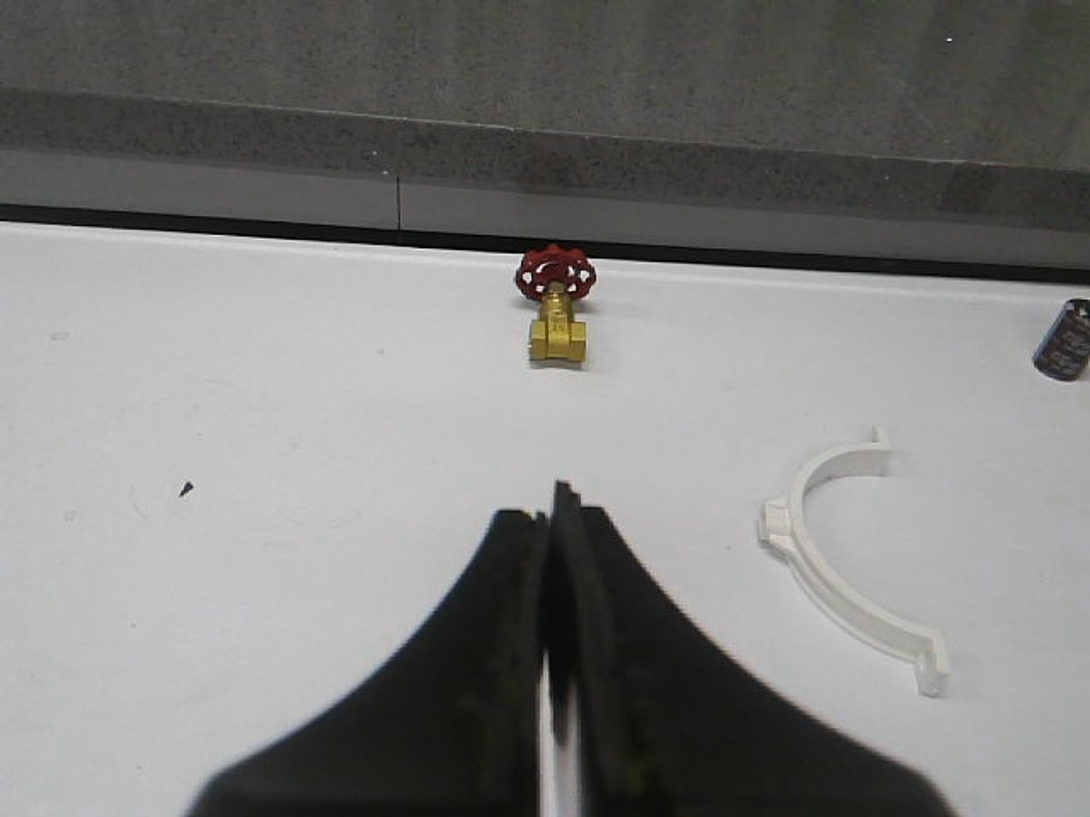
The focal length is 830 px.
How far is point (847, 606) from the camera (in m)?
0.38
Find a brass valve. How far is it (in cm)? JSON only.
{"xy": [554, 276], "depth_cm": 53.5}
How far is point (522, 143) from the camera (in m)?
0.54
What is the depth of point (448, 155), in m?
0.55
